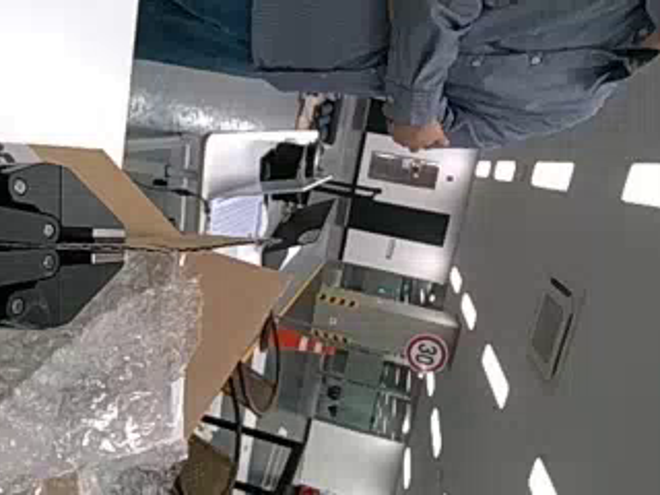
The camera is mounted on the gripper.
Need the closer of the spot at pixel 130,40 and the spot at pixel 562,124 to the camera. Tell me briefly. The spot at pixel 130,40, I think.
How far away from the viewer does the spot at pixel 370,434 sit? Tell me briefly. I'd estimate 999.9cm.
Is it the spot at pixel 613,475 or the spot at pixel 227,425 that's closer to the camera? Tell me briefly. The spot at pixel 227,425 is nearer the lens.
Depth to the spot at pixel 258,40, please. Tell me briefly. It's about 71.8cm away.
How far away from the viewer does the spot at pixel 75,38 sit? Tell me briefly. Somewhere near 41.3cm.
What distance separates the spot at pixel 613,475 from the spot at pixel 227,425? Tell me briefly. Straight line: 233.3cm.
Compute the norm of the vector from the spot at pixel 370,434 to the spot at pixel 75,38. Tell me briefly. That's roughly 1059.4cm.
